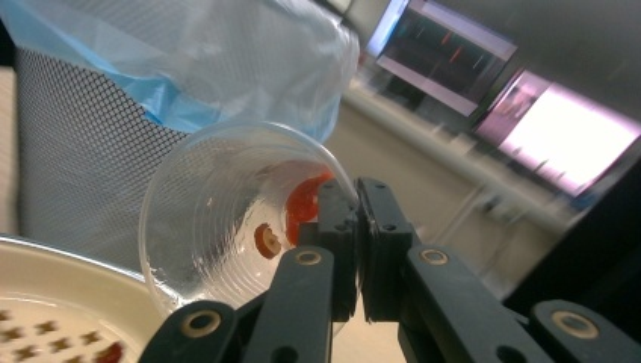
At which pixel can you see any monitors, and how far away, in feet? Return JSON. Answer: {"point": [564, 136], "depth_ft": 5.3}
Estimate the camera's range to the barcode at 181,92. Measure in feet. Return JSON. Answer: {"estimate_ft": null}
